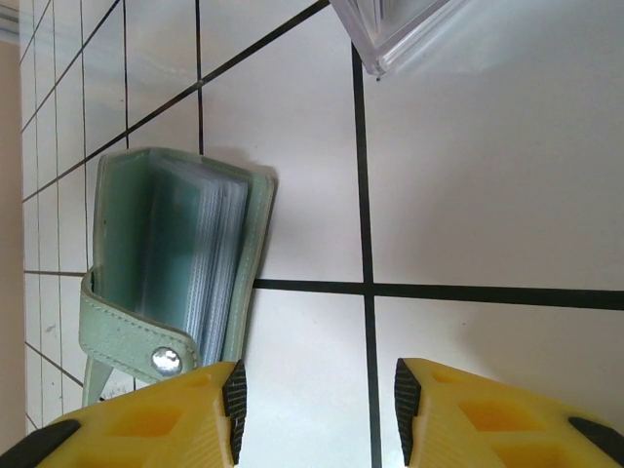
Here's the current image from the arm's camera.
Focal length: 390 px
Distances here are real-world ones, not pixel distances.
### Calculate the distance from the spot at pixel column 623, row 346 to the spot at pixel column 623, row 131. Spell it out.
Four centimetres.

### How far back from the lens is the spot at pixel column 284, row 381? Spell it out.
Fifteen centimetres.

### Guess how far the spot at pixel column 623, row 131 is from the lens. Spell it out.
Eight centimetres.

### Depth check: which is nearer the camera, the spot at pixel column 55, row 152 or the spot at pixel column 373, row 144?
The spot at pixel column 373, row 144.

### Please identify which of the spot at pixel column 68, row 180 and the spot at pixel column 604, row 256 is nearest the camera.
The spot at pixel column 604, row 256.

